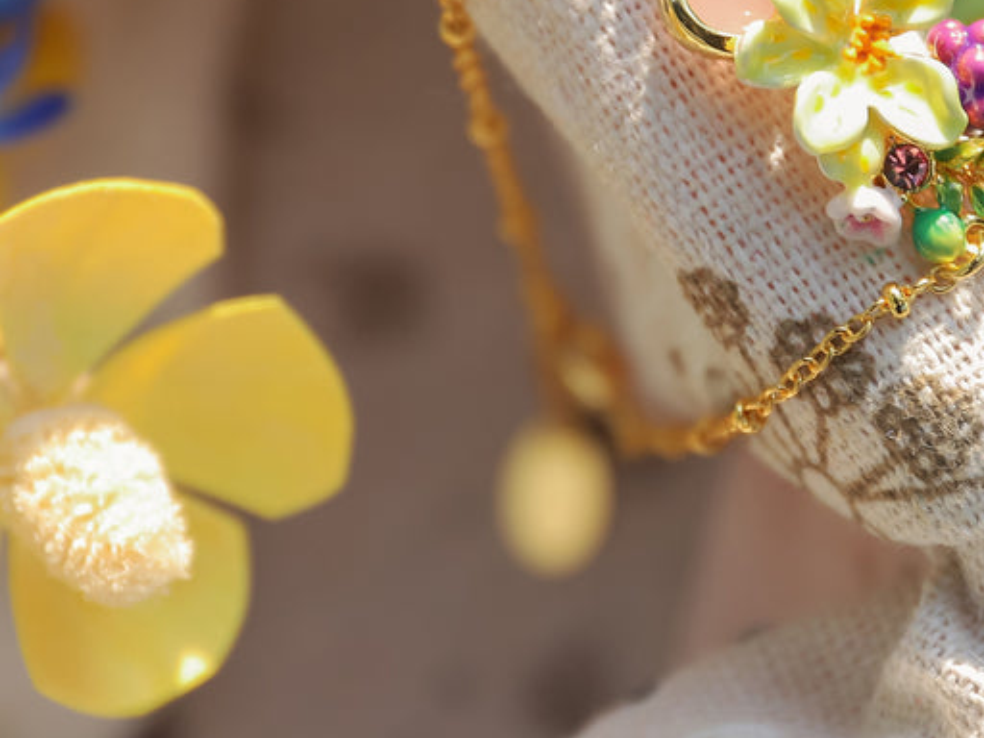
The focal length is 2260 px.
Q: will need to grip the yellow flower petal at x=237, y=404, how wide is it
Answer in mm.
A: 16 millimeters
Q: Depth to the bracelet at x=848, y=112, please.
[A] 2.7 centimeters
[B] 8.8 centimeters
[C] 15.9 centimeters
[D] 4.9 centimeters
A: C
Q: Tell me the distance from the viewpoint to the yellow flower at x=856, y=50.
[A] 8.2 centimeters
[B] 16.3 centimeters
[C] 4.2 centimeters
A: B
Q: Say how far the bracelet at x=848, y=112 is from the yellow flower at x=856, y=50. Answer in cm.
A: 0.6 centimeters
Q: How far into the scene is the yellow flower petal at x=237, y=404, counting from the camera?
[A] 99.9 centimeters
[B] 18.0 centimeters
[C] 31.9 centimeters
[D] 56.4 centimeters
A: B
